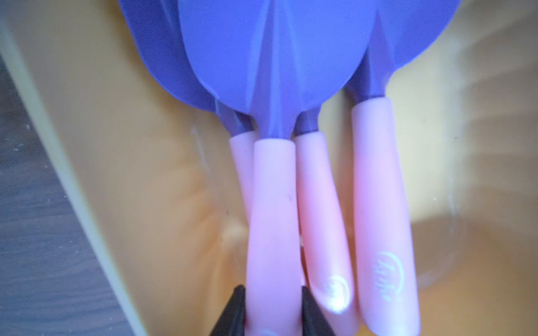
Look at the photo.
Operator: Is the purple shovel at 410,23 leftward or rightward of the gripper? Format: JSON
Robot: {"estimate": "right"}
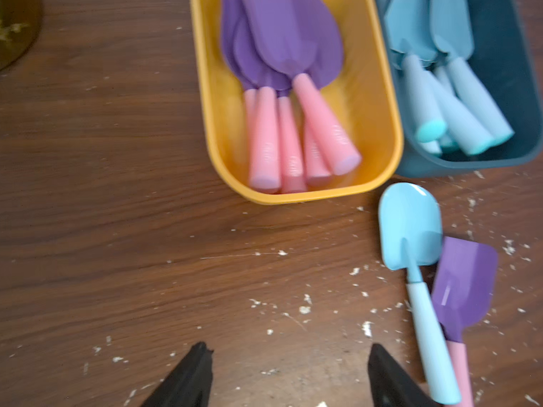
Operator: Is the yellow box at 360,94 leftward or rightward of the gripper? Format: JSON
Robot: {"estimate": "right"}
